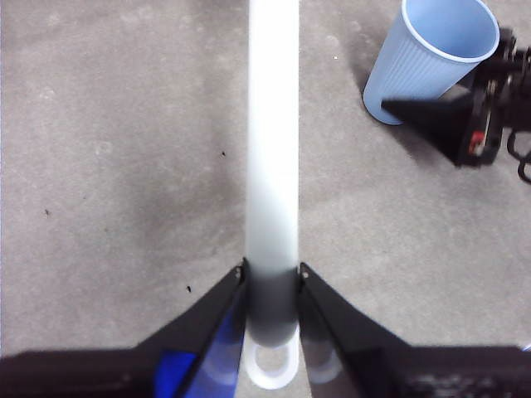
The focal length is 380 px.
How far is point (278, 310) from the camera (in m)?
0.12
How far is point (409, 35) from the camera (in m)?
0.29
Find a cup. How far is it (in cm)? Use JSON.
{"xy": [440, 39], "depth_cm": 34.1}
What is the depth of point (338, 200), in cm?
33.7
